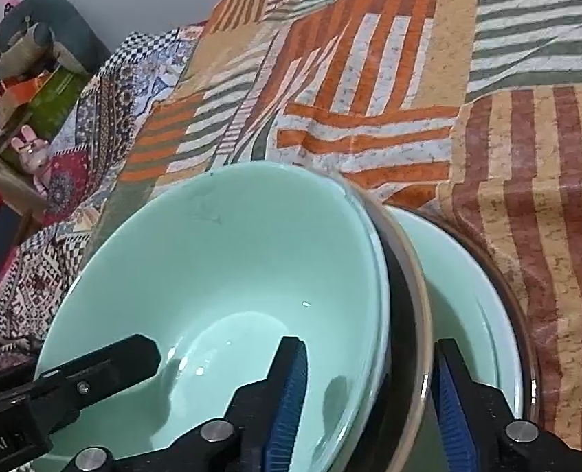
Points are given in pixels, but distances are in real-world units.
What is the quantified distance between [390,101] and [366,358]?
0.689ft

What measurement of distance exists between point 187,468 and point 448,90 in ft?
0.813

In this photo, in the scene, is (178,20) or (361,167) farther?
(178,20)

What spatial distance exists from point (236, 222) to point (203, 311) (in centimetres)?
4.5

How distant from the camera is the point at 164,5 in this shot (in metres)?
1.487

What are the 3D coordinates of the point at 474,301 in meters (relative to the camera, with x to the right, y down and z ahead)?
(0.065, 0.024, 0.141)

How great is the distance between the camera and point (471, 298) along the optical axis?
0.468 ft

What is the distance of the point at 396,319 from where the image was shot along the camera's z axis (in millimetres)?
104

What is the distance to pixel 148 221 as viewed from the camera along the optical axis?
17.8cm

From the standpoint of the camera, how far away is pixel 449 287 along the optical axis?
0.493 feet

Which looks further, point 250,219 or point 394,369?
point 250,219

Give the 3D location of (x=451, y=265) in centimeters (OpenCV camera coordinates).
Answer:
(6.1, 1.1, 15.5)

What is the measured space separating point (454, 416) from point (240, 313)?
0.362 feet

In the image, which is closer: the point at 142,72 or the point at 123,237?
the point at 123,237

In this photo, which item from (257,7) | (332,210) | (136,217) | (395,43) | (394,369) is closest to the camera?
(394,369)

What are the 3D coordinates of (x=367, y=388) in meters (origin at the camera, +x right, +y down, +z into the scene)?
(0.016, 0.034, 0.090)

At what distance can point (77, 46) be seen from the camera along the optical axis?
1.441 m

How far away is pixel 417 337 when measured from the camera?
0.100m

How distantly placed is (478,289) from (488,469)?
9.1cm

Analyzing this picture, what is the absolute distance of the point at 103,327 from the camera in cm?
17.5

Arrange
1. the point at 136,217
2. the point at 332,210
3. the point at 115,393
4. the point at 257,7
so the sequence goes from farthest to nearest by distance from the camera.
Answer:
the point at 257,7 → the point at 136,217 → the point at 115,393 → the point at 332,210

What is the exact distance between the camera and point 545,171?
6.62 inches

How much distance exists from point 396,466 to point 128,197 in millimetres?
395
